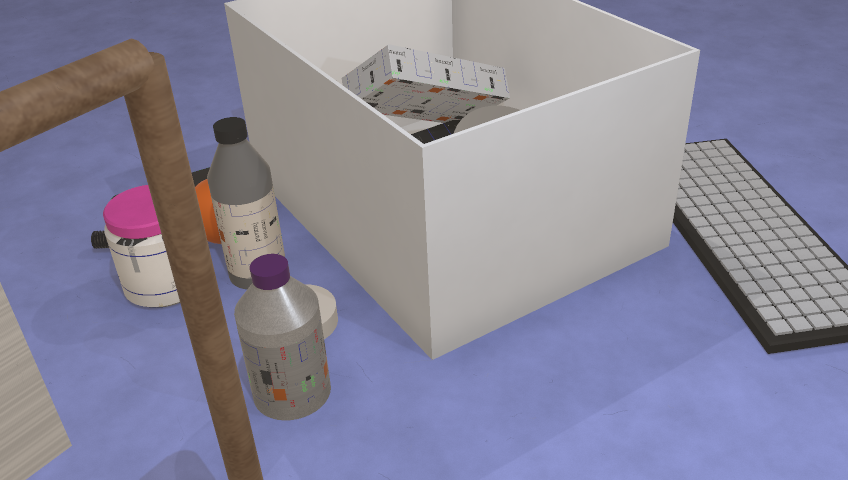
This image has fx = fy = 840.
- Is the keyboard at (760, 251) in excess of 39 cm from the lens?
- yes
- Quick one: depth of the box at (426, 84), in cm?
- 89.3 cm
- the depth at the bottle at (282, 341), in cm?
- 65.7 cm
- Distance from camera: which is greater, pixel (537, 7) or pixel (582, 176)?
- pixel (537, 7)
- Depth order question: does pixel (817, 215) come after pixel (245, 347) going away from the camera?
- yes
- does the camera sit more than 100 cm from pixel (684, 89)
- no
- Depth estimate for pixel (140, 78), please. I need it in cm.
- 34.9 cm
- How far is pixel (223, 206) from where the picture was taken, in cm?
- 79.8 cm
